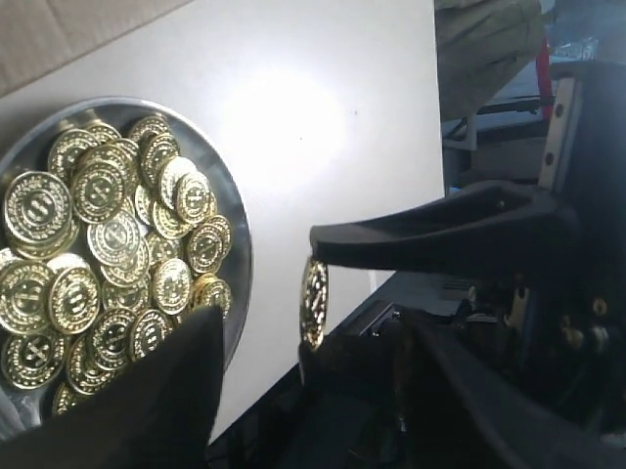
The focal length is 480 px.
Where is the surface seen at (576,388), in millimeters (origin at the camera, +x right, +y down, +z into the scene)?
(86, 57, 157)

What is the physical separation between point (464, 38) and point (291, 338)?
3.188 feet

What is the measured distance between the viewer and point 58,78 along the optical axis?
25.3 centimetres

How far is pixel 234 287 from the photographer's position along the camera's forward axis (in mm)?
363

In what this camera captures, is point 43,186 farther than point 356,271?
No

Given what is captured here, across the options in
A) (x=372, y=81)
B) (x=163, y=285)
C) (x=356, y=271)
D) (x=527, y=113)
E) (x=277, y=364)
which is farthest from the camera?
(x=527, y=113)

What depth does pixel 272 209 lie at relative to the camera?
420 millimetres

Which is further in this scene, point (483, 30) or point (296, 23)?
point (483, 30)

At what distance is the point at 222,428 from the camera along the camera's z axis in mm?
361

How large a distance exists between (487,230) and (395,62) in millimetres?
593

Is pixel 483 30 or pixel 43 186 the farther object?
pixel 483 30

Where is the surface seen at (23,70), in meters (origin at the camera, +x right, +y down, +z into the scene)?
(-0.080, -0.040, 0.136)

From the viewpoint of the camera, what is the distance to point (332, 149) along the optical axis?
51.9 cm

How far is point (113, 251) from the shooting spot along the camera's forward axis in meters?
0.273

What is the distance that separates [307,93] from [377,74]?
193 millimetres

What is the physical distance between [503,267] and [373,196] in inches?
18.37

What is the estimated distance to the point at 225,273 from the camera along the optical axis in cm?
35.6

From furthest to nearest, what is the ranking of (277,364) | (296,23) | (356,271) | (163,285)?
(356,271)
(296,23)
(277,364)
(163,285)

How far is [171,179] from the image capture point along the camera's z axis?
1.017 ft

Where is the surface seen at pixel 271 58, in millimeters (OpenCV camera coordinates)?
(-35, -135, 422)

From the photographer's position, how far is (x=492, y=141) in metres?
2.106

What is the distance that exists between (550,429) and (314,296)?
0.341ft

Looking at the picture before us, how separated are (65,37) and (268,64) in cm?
28.5
